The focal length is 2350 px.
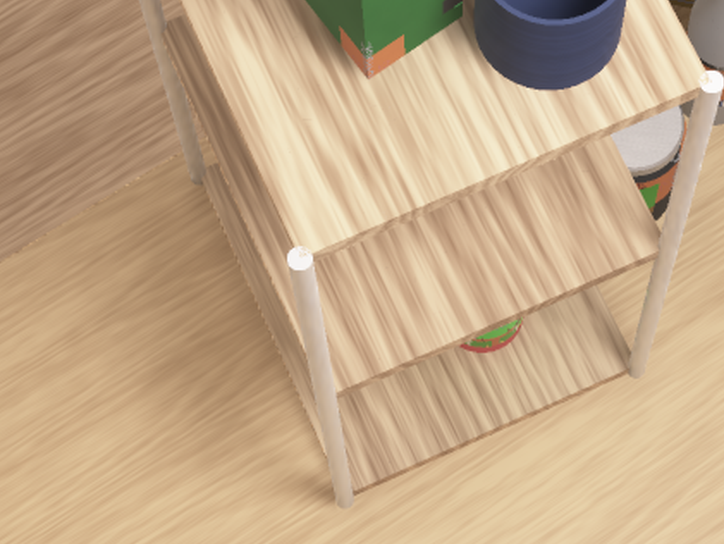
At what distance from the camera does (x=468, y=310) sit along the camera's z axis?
1533 mm

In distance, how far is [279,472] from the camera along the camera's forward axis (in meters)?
1.80

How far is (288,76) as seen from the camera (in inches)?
50.83

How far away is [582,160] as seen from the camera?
5.130 ft

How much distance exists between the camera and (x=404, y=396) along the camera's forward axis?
1801 millimetres

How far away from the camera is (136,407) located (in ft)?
5.98

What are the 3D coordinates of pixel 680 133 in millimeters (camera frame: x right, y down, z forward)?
(236, -103, 1735)

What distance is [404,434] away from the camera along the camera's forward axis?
5.879ft

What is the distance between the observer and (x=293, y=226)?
126.3 cm

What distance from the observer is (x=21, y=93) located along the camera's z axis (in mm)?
2864
